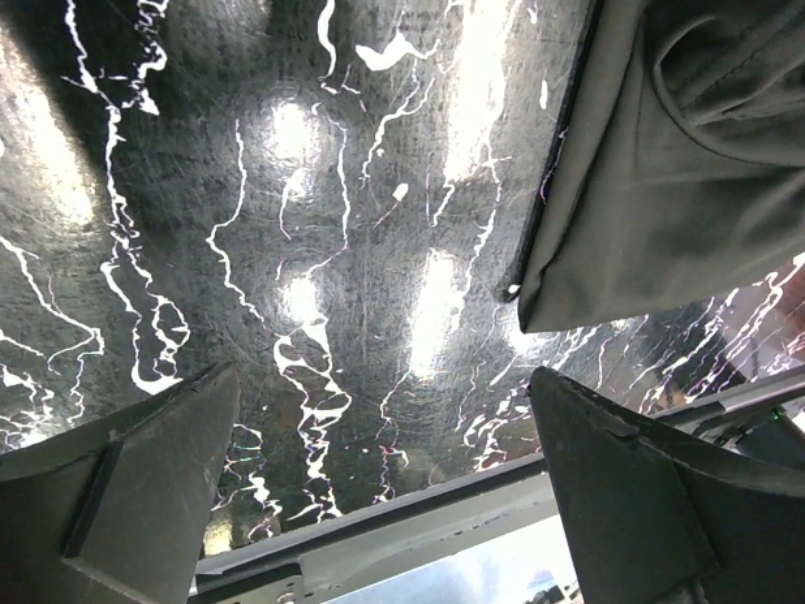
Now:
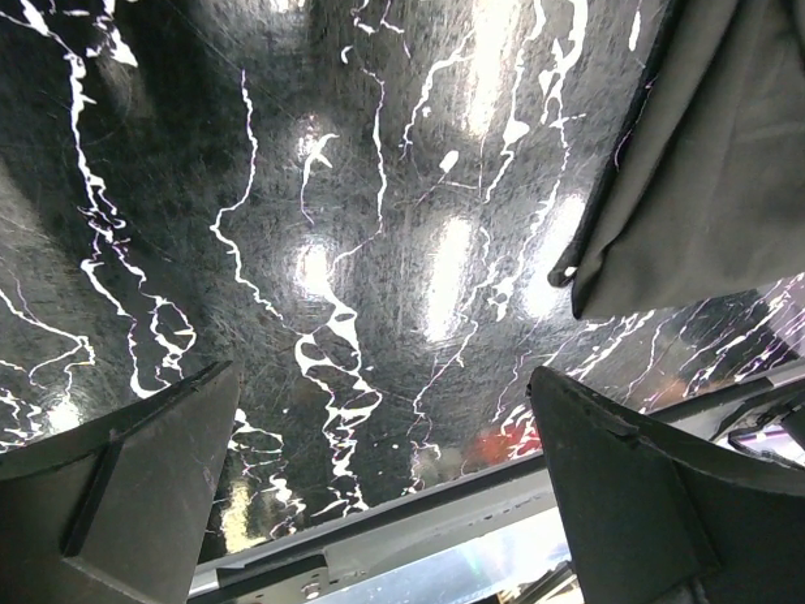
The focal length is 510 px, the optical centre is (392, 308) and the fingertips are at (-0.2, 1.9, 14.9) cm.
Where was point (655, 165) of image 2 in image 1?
[575, 200]
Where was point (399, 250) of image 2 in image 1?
[362, 264]
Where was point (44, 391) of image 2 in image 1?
[59, 377]
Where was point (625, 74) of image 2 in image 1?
[540, 126]
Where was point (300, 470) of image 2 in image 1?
[277, 469]
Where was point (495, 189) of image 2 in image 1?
[441, 215]
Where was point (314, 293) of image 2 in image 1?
[291, 299]
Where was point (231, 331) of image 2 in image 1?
[219, 330]
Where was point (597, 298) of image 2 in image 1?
[539, 314]
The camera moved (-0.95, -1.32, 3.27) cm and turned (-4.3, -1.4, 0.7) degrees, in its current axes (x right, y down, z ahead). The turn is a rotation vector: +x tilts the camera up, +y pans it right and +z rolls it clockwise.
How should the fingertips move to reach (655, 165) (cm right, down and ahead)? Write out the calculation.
Same point in image 1: (575, 200)
Lens distortion: small
Corrected for the turn = (575, 200) rotated by (4.3, 1.4, -0.7) degrees = (591, 156)
Disparity in x = 591 - 655 = -64 px
Pixels from centre = 591 - 392 = 199 px
Depth = (focal length * move right - pixels from centre * move ahead) / disparity = (510 * (-0.95) - 199 * 3.27) / (-64) = (-484.5 - 650.73) / (-64) = -1135.23 / (-64) = 17.7 cm
Right of the camera = (x - centre x) * depth / focal length = (655 - 392) * 17.7 / 510 = 9.1 cm
Down from the camera = (y - centre y) * depth / focal length = (165 - 308) * 17.7 / 510 = -5.0 cm
Offset = (right, down, depth) - fingertips = (9.1, -5.0, 17.7) - (-0.2, 1.9, 14.9) = (9.3, -6.9, 2.8) cm
Would the fingertips close on that exact spot? no
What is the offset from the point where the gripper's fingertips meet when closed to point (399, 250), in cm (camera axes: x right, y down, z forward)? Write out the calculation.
Same point in image 1: (362, 264)
Lens distortion: small
Corrected for the turn = (362, 264) rotated by (4.3, 1.4, -0.7) degrees = (373, 225)
Disparity in x = 373 - 399 = -26 px
Pixels from centre = 373 - 392 = -19 px
Depth = (focal length * move right - pixels from centre * move ahead) / disparity = (510 * (-0.95) - (-19) * 3.27) / (-26) = (-484.5 - (-62.13)) / (-26) = -422.37 / (-26) = 16.2 cm
Right of the camera = (x - centre x) * depth / focal length = (399 - 392) * 16.2 / 510 = 0.2 cm
Down from the camera = (y - centre y) * depth / focal length = (250 - 308) * 16.2 / 510 = -1.8 cm
Offset = (right, down, depth) - fingertips = (0.2, -1.8, 16.2) - (-0.2, 1.9, 14.9) = (0.4, -3.7, 1.3) cm
Would the fingertips close on that exact spot? no
